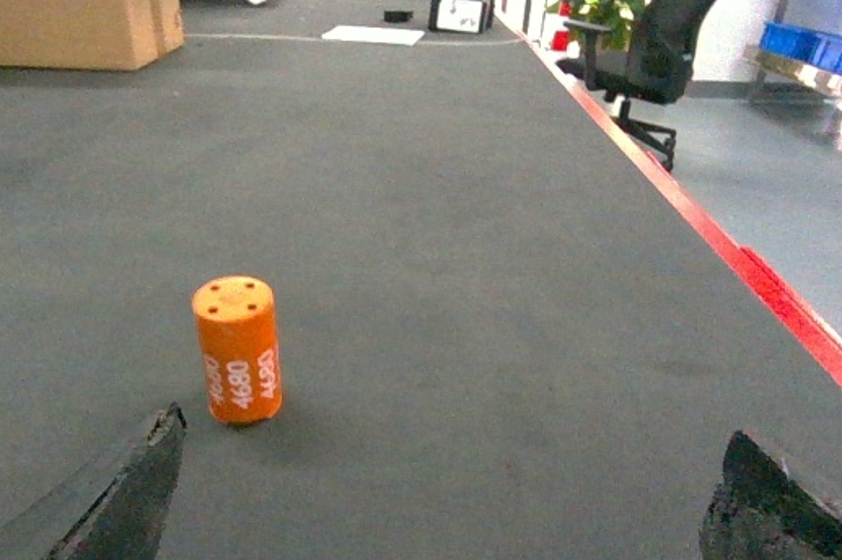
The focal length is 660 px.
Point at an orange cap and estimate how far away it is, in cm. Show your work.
Pixel: (236, 350)
Edges: (228, 275), (253, 422)
Span in the image = sqrt((253 - 228)^2 + (422 - 275)^2) = 149 px
True span ≈ 8.8 cm
Distance from the camera = focal length * true span / span in the image = 660 * 8.8 / 149 = 39.0 cm
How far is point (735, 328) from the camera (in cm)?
50.3
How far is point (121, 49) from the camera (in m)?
1.14
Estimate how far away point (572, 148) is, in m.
0.87
